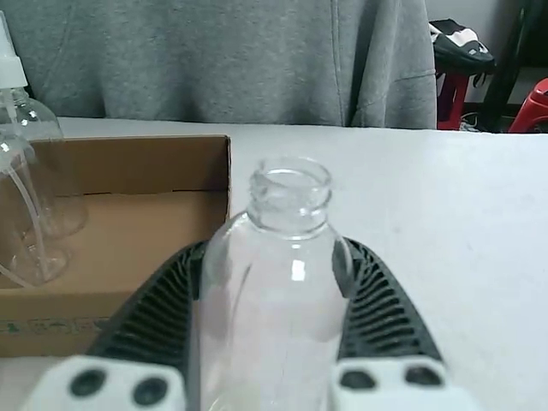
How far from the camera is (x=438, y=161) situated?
49.9cm

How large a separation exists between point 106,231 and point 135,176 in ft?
0.21

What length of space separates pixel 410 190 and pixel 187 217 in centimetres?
24.7

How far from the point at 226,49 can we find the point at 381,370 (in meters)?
0.51

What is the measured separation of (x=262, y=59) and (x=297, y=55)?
0.156 feet

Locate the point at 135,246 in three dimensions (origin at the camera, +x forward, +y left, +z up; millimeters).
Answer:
(348, 133, -36)

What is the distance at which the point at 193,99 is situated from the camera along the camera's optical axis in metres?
0.56

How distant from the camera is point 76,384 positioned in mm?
72

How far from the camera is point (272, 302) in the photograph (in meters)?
0.12

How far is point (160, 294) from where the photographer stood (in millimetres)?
105

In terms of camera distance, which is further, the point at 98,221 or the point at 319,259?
the point at 98,221

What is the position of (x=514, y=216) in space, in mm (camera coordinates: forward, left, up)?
(409, -243, -11)

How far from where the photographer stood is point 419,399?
7.2 cm

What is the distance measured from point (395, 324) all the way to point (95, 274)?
0.29 meters

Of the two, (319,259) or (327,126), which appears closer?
(319,259)

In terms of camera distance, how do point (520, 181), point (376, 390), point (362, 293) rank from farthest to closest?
point (520, 181) > point (362, 293) > point (376, 390)

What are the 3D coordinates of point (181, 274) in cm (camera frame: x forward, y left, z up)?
(11.6, 3.1, -2.1)

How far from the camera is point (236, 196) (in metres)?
0.40

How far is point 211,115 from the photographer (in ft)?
1.89

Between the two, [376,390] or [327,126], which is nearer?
[376,390]

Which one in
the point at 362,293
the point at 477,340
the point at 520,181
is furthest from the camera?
the point at 520,181

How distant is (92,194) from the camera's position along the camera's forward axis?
0.40 m

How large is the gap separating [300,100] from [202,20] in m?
0.17
